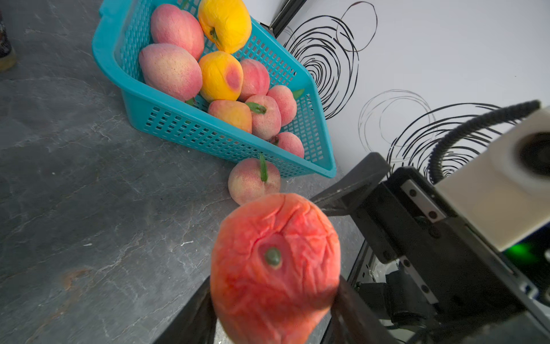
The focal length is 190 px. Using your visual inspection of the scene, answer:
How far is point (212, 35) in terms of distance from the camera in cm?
30.4

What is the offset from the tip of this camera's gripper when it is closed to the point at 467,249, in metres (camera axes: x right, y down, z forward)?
(0.124, -0.005, 0.027)

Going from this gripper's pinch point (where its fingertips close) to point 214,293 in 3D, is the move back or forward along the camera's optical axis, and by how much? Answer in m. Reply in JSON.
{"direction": "back", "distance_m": 0.019}

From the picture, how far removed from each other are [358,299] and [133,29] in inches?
11.90

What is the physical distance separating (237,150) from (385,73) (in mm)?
531

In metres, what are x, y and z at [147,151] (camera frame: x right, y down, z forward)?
(-0.163, -0.027, 0.248)

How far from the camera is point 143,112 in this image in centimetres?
20.6

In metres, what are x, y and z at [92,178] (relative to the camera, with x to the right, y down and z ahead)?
(-0.190, 0.004, 0.202)

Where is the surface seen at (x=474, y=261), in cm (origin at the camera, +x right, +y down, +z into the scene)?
(12.6, 5.1, 11.9)

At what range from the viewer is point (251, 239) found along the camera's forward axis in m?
0.082

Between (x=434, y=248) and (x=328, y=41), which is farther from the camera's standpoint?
(x=328, y=41)

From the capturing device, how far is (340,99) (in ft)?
2.149

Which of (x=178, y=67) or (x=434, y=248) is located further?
(x=178, y=67)

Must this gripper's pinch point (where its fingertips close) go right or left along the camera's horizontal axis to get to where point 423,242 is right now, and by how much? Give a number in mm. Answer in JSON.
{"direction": "right", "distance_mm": 115}

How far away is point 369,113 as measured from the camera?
61.2cm

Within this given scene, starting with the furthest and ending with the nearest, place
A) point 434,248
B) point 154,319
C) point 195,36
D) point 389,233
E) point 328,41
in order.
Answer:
point 328,41
point 195,36
point 154,319
point 389,233
point 434,248

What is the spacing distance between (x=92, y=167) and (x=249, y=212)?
21.6 cm

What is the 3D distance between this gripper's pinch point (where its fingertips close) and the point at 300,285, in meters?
0.024

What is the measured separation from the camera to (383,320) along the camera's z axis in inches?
15.39

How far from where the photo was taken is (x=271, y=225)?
85 millimetres

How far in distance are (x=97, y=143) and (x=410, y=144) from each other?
2.297 ft

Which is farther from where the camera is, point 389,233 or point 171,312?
point 171,312

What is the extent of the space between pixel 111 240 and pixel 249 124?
8.50 inches

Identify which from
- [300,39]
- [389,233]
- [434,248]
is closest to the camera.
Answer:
[434,248]

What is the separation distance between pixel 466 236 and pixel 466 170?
0.040 metres

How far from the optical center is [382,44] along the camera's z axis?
0.552 metres

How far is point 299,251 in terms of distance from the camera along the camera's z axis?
0.262 feet
